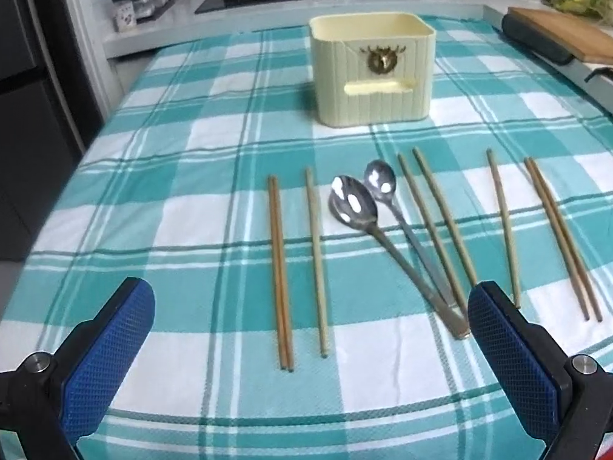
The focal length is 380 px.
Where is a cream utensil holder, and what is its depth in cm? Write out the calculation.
Position in the image: (373, 76)
Edges: (312, 73), (433, 63)
Apparent size = √((433 - 312)² + (73 - 63)²) = 121 px
Physical size ≈ 15.9 cm
Distance = focal length × physical size / apparent size = 380 × 15.9 / 121 = 49.9 cm
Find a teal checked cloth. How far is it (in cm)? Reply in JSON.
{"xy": [191, 152], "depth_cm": 49.2}
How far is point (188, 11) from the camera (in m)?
0.976
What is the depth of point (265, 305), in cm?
29.8
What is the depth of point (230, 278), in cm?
32.3
